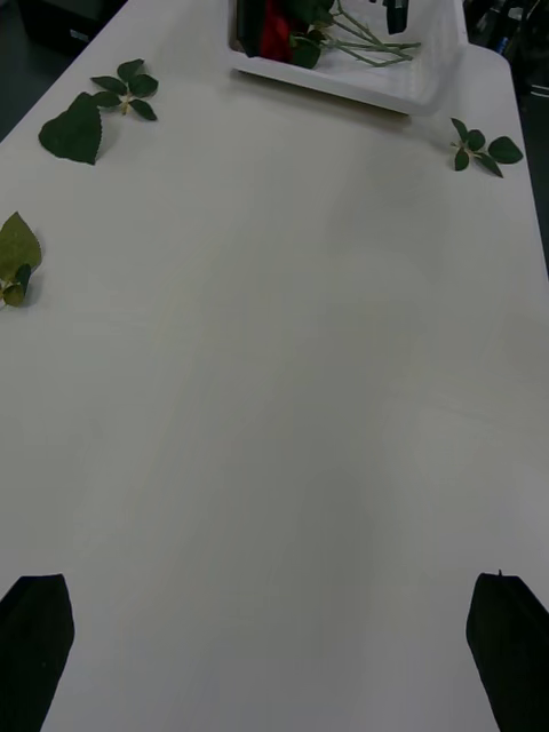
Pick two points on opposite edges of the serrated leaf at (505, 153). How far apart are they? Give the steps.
True span ≈ 4.7 cm
Endpoints: (495, 140), (513, 162)
Span in pixels = √((513 - 495)² + (162 - 140)²) = 28 px
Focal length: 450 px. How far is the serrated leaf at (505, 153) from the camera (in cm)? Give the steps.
Distance from the camera = focal length · true span / span in pixels = 450 · 4.7 / 28 = 75.5 cm
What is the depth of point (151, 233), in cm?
51.8
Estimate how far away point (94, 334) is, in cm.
44.1
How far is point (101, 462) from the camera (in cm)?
38.0
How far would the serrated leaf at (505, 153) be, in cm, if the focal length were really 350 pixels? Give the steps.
Distance from the camera = focal length · true span / span in pixels = 350 · 4.7 / 28 = 58.8 cm
